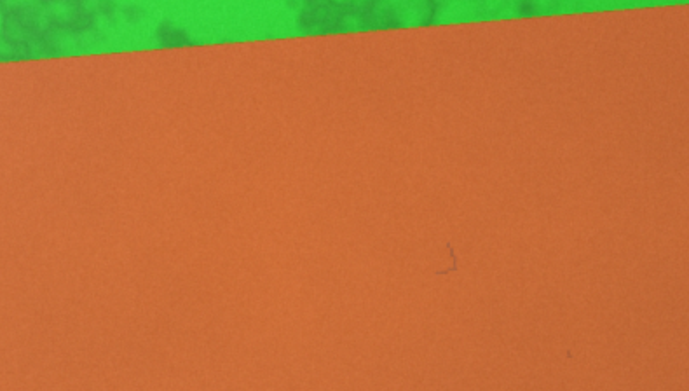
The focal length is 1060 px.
Roughly how far is the spot at column 374, row 304 from the spot at column 75, row 322 in the actual scene? Answer: 5.8 cm
Estimate how far from the lens the spot at column 25, row 37 is. Answer: 18.9 cm
does the spot at column 522, row 334 exceed 10 cm in distance from the camera
(yes/no) Answer: Yes
How far is it from the spot at column 381, row 0 over to the spot at column 210, row 152? Answer: 4.1 cm
Now find how far the spot at column 522, row 334 is from the spot at column 25, row 37. Answer: 11.0 cm
How far does the camera sit from the spot at column 210, row 152? Answer: 19.5 cm
